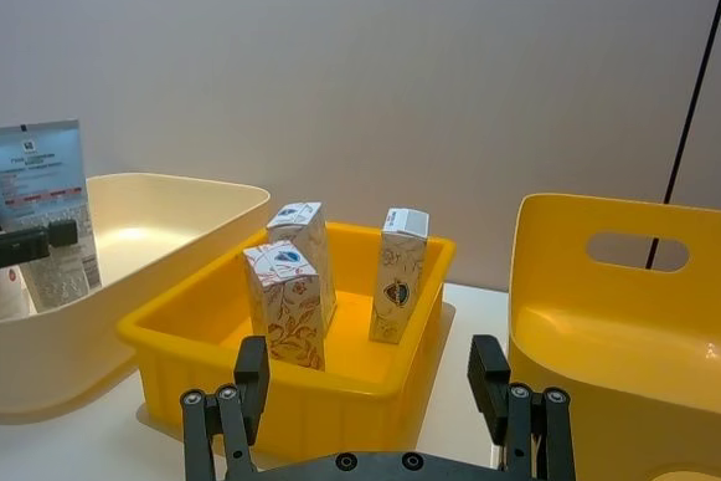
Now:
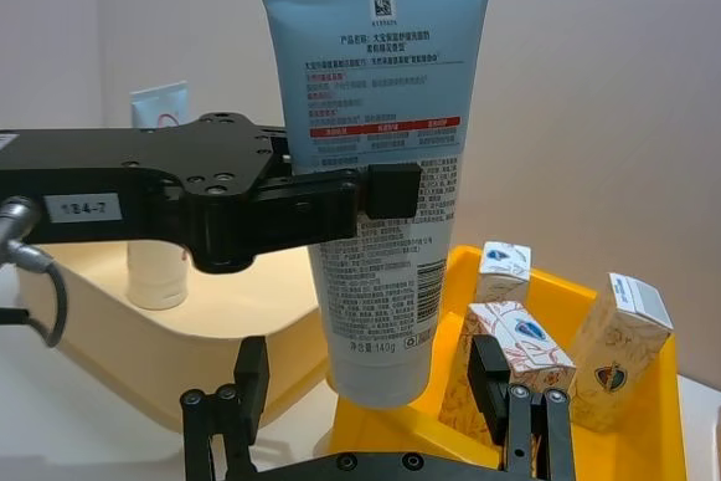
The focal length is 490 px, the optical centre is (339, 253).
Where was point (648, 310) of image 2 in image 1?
[408, 227]
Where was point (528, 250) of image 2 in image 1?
[318, 204]
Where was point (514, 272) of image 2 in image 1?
[296, 221]
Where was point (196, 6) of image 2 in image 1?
[15, 52]
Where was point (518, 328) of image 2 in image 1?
[277, 257]
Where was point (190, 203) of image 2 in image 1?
moved
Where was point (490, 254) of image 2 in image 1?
[282, 212]
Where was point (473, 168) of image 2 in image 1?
[288, 151]
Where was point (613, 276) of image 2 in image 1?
[391, 210]
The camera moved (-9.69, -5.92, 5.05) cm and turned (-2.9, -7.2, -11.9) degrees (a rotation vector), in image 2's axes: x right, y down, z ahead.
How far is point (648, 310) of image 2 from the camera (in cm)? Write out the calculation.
In image 1: (408, 227)
Lens distortion: small
With the camera's turn undone = (408, 227) rotated by (2.9, 7.2, 11.9) degrees = (479, 223)
Parallax in x = 479 - 648 = -169 px
Pixels from centre = 479 - 339 = 140 px
Depth = (focal length · move right - pixels from centre · move ahead) / parallax = (490 · (-9.69) - 140 · 5.05) / (-169) = (-4748.1 - 707) / (-169) = -5455.1 / (-169) = 32.3 cm
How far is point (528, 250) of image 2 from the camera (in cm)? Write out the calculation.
In image 1: (318, 204)
Lens distortion: small
With the camera's turn undone = (318, 204) rotated by (2.9, 7.2, 11.9) degrees = (393, 182)
Parallax in x = 393 - 528 = -135 px
Pixels from centre = 393 - 339 = 54 px
Depth = (focal length · move right - pixels from centre · move ahead) / parallax = (490 · (-9.69) - 54 · 5.05) / (-135) = (-4748.1 - 272.7) / (-135) = -5020.8 / (-135) = 37.2 cm
